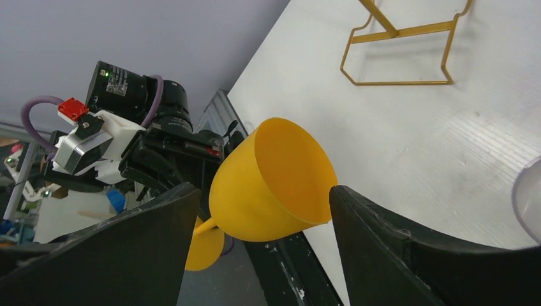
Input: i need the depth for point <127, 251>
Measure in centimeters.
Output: 7.2
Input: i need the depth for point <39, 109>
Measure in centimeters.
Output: 63.9
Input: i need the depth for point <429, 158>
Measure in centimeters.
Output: 35.7
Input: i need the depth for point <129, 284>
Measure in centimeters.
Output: 7.4
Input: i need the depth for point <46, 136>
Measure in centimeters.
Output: 67.8
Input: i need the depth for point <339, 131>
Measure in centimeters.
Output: 47.1
